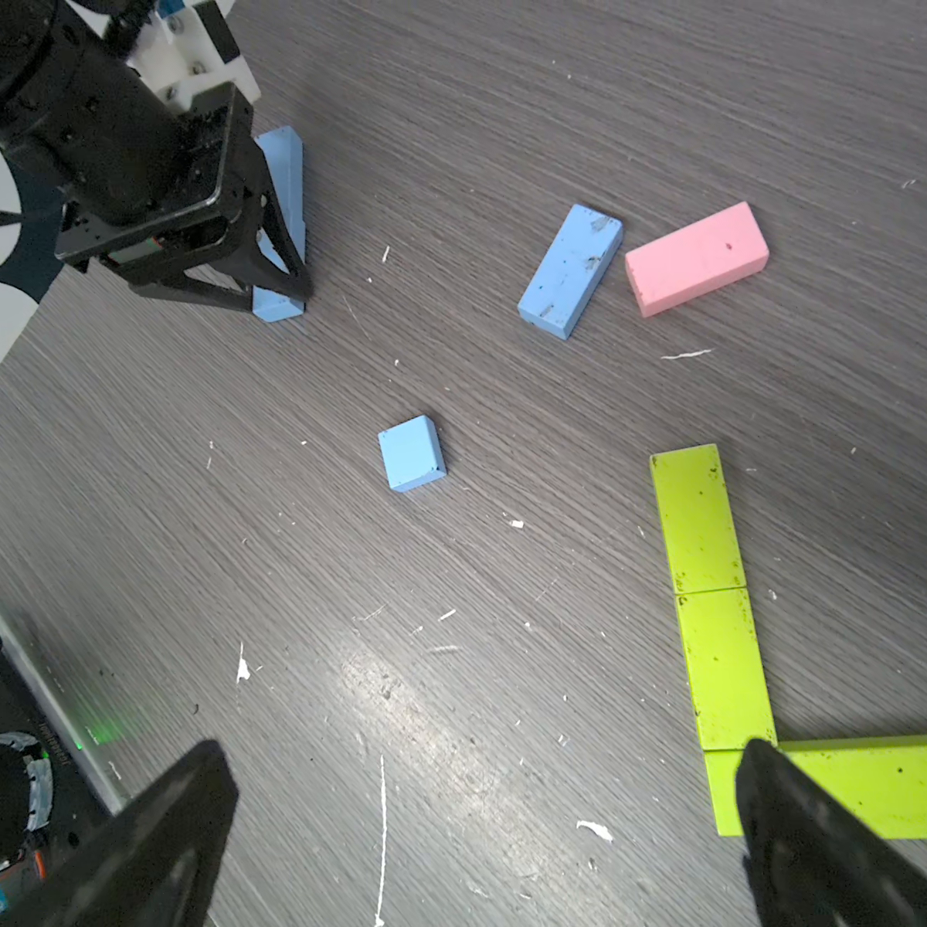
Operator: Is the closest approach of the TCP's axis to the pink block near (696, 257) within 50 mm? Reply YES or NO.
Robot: NO
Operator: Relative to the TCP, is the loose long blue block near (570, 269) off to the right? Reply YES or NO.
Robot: YES
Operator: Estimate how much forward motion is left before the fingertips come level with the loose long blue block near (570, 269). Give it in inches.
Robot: It's 8.7 in.
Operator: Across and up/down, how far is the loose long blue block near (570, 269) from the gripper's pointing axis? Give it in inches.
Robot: Move 1.4 in right and 2.1 in up.
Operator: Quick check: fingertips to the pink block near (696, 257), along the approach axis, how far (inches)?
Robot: 8.0 in ahead.
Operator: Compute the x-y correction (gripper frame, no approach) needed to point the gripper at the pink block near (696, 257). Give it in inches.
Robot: Move 3.7 in right and 2.4 in up.
